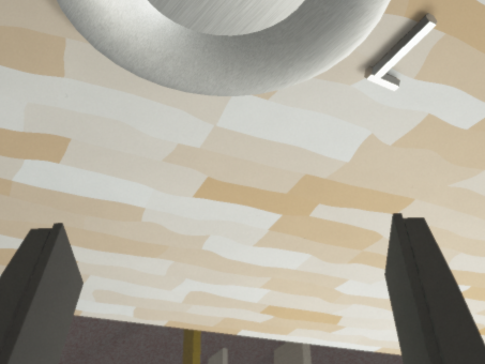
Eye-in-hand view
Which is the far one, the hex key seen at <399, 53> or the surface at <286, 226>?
The farther one is the surface at <286, 226>.
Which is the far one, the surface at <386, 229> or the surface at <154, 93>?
The farther one is the surface at <386, 229>.
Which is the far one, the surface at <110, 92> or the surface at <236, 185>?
The farther one is the surface at <236, 185>.
